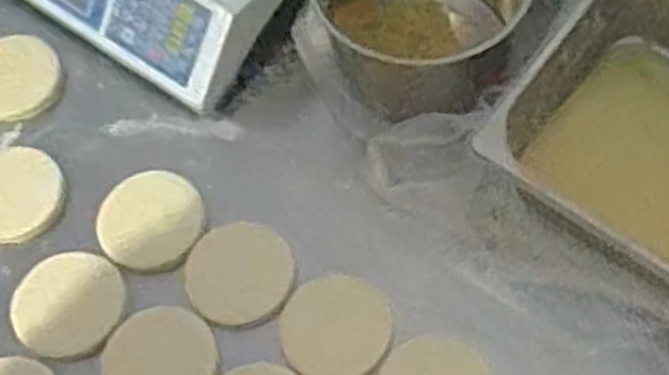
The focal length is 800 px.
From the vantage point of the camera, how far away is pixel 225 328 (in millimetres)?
712

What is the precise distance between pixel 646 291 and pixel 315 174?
32.3cm

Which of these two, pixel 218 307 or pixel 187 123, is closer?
pixel 218 307

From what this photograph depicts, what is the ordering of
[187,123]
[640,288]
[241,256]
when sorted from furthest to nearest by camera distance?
[187,123] → [241,256] → [640,288]

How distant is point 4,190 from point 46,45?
16.3 cm

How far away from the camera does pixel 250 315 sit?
0.710 m

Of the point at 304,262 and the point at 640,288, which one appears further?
the point at 304,262

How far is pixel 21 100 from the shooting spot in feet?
2.786

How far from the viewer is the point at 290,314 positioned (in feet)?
2.389

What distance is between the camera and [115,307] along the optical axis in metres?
0.721

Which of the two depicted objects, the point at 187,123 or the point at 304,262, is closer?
the point at 304,262

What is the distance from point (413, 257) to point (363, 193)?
3.10 inches

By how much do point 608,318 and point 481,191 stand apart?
16.1cm

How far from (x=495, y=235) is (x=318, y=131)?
0.654 feet

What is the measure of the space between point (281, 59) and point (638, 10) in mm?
347

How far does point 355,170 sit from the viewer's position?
2.501 feet

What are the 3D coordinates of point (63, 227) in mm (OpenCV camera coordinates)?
(-245, 39, 768)

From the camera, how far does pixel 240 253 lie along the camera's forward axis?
0.736 m

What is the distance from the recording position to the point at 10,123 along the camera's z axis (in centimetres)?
84.4

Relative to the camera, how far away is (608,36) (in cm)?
73.8

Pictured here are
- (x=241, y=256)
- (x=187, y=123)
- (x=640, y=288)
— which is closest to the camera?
(x=640, y=288)

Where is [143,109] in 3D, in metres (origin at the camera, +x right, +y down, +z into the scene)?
(-0.185, -0.075, 0.831)

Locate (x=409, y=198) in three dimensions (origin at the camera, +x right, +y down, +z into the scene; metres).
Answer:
(0.070, 0.011, 0.737)
